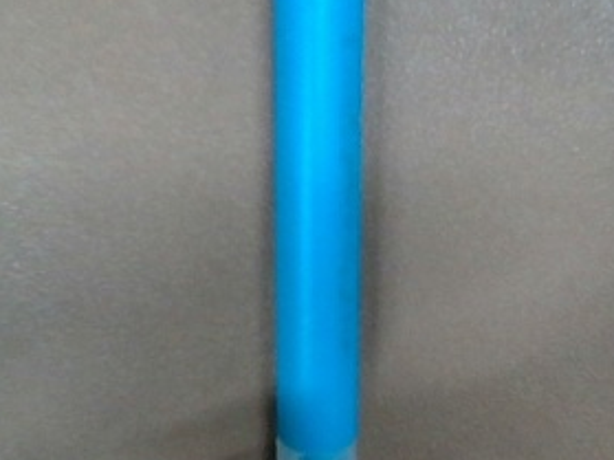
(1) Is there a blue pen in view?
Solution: yes
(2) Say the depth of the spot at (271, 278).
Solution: 0.162 metres
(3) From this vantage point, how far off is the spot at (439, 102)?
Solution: 0.156 metres
